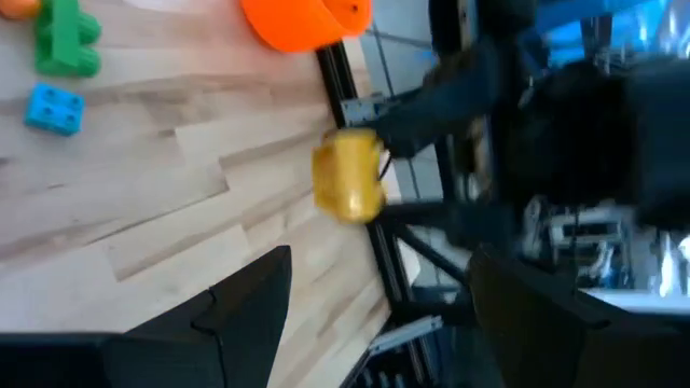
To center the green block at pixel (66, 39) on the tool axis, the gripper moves 0.246 m left and 0.081 m up.
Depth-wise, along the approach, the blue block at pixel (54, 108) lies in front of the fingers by 0.195 m.
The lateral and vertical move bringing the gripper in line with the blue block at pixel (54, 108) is 0.253 m left and 0.027 m up.
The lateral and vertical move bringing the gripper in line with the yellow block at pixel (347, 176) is 0.010 m left and 0.011 m up.
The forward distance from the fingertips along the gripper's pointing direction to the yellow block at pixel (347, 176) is 0.051 m.
